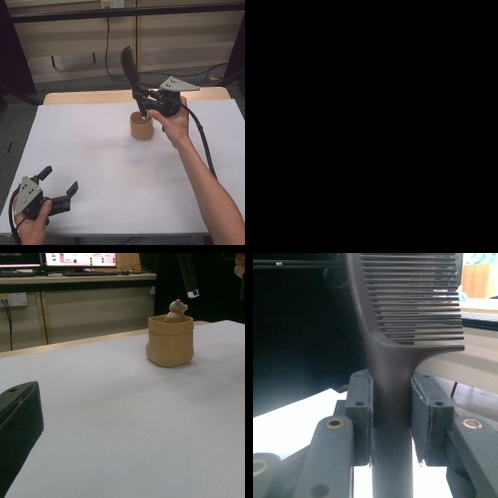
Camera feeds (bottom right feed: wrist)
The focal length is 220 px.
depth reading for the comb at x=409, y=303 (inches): 3.4
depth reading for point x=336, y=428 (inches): 2.6
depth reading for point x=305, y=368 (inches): 47.2
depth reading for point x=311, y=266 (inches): 44.0
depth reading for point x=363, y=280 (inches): 3.4
